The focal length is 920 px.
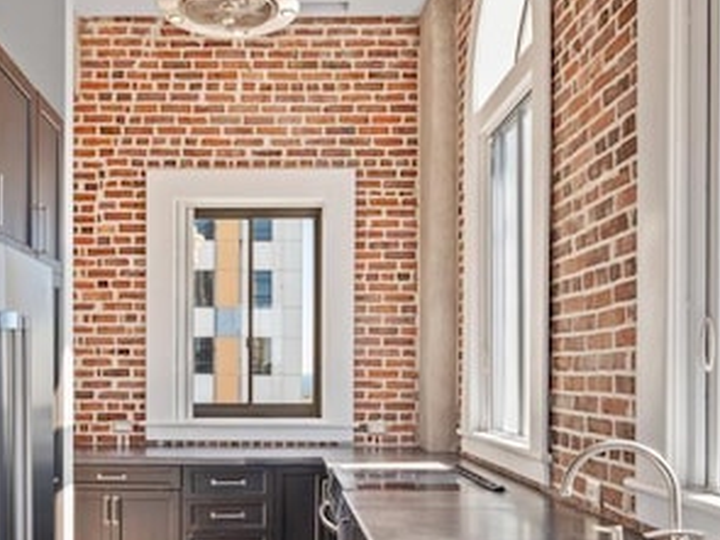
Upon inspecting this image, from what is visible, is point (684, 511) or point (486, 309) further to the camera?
point (486, 309)

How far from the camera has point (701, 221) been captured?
7.85 feet

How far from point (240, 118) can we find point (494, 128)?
1604 millimetres

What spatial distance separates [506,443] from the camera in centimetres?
389

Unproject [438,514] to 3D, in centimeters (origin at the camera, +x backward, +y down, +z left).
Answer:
(-274, 73, -23)

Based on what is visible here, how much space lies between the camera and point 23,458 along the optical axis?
246 centimetres

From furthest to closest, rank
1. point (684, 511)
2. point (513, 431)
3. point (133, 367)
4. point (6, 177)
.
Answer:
point (133, 367) → point (513, 431) → point (6, 177) → point (684, 511)

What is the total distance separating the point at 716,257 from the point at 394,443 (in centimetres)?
316

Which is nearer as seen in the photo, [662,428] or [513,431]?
[662,428]

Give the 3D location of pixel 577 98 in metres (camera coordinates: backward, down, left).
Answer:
(-3.18, -0.55, -0.70)

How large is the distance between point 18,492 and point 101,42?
3548 mm

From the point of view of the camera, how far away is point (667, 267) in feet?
7.89

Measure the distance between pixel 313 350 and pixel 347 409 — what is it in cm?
40

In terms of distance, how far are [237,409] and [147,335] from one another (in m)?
0.67

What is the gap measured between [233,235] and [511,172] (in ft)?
5.69

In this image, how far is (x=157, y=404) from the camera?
202 inches

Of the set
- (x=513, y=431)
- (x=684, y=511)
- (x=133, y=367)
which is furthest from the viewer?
(x=133, y=367)

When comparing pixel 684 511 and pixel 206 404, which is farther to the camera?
pixel 206 404

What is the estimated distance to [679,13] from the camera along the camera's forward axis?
2.45m

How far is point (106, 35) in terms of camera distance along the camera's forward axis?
211 inches

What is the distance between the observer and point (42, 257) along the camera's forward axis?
300 centimetres

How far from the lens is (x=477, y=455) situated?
4442 millimetres

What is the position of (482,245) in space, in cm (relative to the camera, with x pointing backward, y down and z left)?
(-463, -11, -58)
